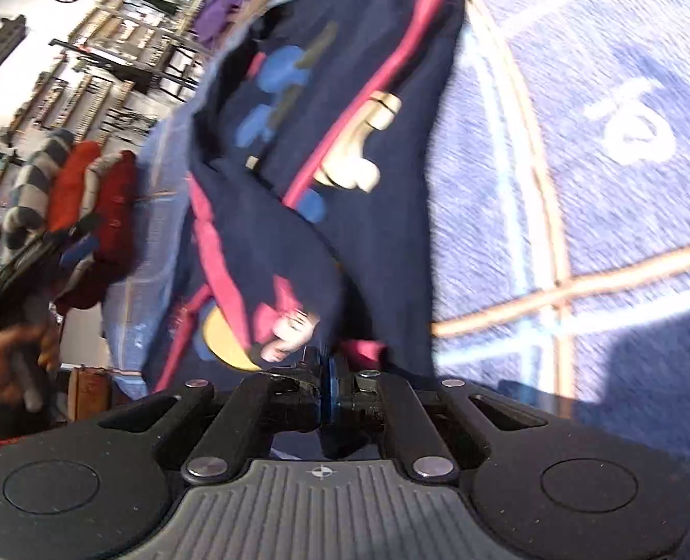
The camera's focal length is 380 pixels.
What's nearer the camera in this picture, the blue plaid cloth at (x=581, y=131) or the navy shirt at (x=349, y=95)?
the blue plaid cloth

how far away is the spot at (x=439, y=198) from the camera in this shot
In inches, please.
7.7 in

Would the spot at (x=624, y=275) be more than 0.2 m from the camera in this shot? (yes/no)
no

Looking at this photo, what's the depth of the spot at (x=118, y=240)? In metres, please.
0.549 m

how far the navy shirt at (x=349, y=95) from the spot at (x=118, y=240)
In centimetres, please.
46.8 cm

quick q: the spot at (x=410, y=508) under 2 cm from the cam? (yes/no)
no

